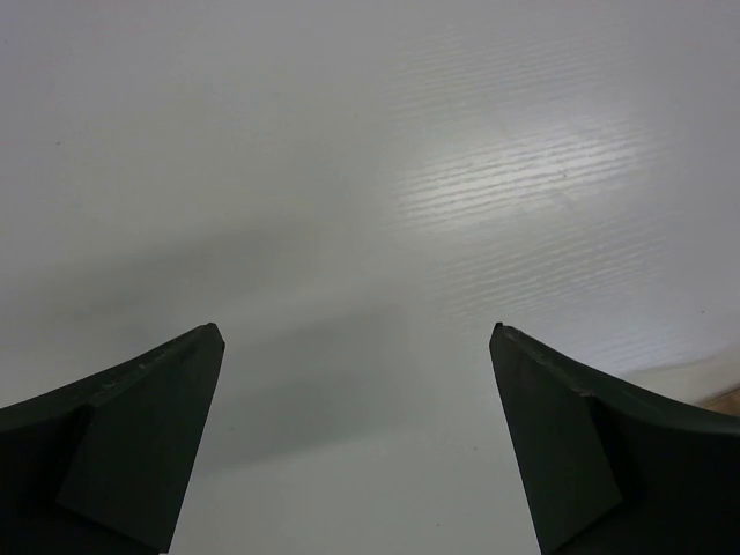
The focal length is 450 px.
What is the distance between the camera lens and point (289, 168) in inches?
9.53

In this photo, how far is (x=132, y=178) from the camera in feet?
0.78

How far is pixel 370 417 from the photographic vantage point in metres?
0.26

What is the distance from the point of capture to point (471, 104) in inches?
9.57

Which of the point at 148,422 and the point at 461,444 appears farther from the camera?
the point at 461,444

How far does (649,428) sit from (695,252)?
0.24m

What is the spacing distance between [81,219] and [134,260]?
3.5cm

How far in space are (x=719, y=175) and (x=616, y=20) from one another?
0.10 meters

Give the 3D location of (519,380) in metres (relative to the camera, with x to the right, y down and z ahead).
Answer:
(0.040, 0.028, 0.123)

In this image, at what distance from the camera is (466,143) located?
245 mm

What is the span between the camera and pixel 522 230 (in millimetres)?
252

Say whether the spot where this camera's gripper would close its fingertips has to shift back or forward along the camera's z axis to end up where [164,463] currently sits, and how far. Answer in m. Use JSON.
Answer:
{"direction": "back", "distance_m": 0.039}

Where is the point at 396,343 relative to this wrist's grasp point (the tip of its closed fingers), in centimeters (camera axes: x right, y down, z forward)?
(1.9, 1.9, 10.7)

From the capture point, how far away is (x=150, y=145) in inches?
9.33

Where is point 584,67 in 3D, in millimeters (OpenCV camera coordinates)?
(114, -114, 244)

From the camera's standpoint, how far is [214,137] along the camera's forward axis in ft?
0.78

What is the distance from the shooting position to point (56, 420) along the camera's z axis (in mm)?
74

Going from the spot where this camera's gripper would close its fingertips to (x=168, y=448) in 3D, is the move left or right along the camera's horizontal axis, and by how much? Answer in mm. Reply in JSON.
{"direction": "left", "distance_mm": 45}

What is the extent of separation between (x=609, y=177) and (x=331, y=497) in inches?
9.58

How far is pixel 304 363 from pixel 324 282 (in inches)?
1.86

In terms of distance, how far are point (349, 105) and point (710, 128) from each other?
20.2cm

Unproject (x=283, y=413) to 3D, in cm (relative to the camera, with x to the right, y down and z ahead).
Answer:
(-5.2, 7.7, 25.7)

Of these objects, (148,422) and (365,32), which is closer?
(148,422)

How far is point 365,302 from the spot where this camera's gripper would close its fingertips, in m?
0.10
